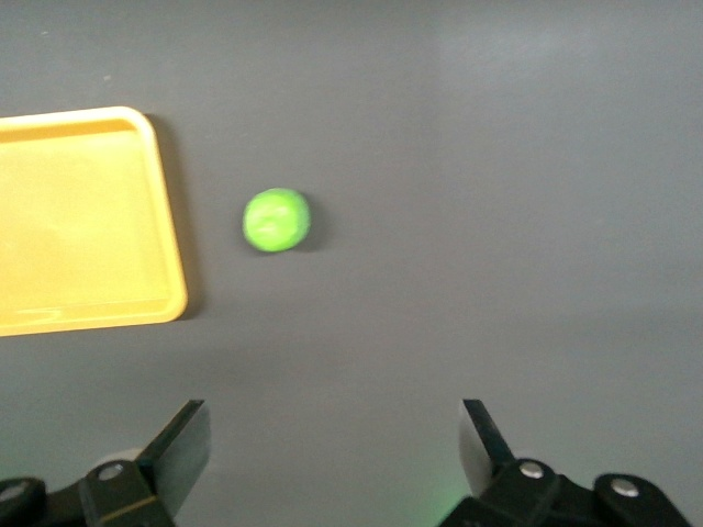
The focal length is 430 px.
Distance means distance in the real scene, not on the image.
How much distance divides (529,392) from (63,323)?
63.5cm

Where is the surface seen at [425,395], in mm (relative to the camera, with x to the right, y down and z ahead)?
(100, 183, 594)

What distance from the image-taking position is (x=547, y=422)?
0.601 m

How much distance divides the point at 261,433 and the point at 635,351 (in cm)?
53.3

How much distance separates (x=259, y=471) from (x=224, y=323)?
23.6 centimetres

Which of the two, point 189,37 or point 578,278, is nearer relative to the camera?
point 189,37

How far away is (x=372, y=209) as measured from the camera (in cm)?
53.6

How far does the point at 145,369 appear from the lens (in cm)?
59.1

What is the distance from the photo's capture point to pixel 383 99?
1.657ft

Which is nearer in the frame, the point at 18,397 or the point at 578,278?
the point at 578,278

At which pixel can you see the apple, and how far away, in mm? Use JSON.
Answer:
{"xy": [276, 220], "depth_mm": 463}

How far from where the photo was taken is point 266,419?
1.990ft

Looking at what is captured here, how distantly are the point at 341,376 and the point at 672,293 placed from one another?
0.454 m

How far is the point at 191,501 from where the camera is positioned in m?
0.641

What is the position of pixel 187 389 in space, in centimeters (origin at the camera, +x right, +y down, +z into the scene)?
(-23.6, 17.5, 59.7)

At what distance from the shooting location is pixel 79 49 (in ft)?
1.631

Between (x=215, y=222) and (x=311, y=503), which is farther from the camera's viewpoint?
(x=311, y=503)

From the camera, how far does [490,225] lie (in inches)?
21.17
